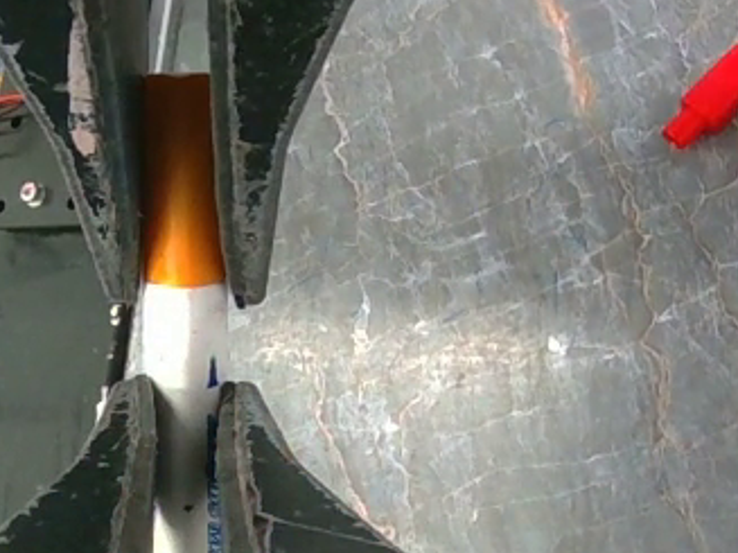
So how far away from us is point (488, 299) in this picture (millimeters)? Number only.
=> 331
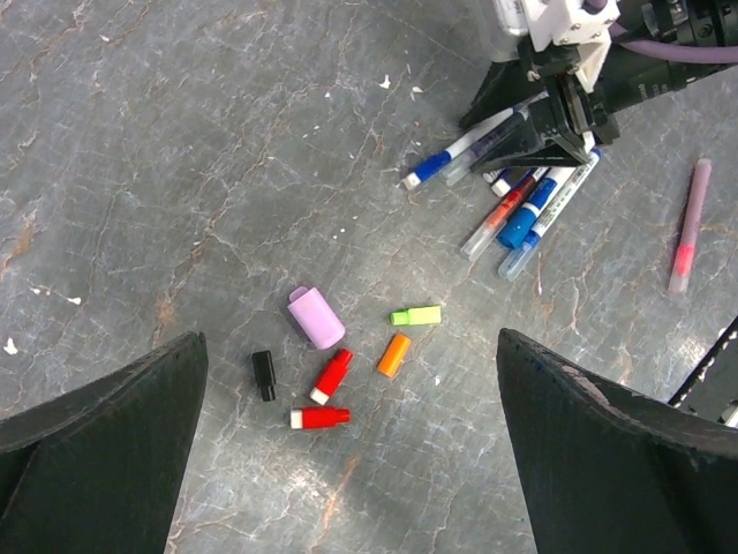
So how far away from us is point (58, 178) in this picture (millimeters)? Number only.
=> 320
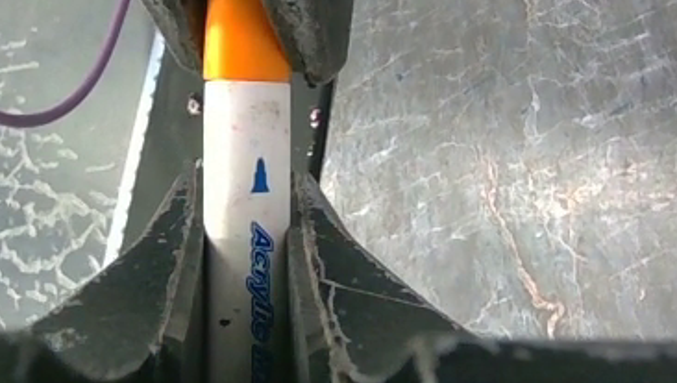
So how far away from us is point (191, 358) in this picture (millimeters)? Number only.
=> 87
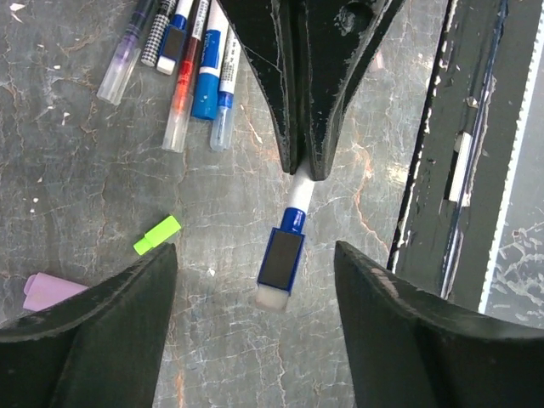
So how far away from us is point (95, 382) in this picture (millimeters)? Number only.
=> 74
